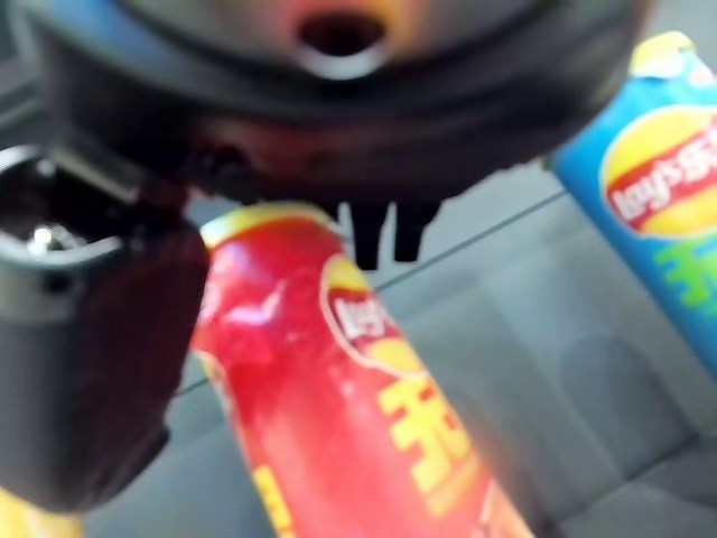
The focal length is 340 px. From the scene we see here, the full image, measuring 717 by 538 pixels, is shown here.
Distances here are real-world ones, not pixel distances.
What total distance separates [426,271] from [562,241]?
11.8 cm

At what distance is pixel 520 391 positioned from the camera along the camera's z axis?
0.843ft

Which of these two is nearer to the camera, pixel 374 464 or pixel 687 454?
pixel 374 464

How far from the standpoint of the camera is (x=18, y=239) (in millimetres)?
60

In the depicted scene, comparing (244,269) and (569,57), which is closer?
(569,57)

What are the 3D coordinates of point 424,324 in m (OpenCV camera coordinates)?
(0.056, 0.037, 0.284)

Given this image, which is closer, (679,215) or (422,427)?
(422,427)

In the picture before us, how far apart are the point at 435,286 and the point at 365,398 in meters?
0.209

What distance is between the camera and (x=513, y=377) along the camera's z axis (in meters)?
0.261

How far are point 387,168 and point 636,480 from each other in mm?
290

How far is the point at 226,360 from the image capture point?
0.111 m

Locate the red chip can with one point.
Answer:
(336, 380)

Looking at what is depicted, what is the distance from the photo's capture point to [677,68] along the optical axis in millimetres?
136

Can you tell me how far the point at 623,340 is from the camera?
0.258 m

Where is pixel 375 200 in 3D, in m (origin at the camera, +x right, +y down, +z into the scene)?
(0.004, -0.016, 0.069)

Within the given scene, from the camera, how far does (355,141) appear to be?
2.12 inches

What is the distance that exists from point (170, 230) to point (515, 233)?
11.58 inches

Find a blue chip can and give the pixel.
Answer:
(650, 189)

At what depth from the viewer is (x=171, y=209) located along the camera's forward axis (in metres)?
0.067
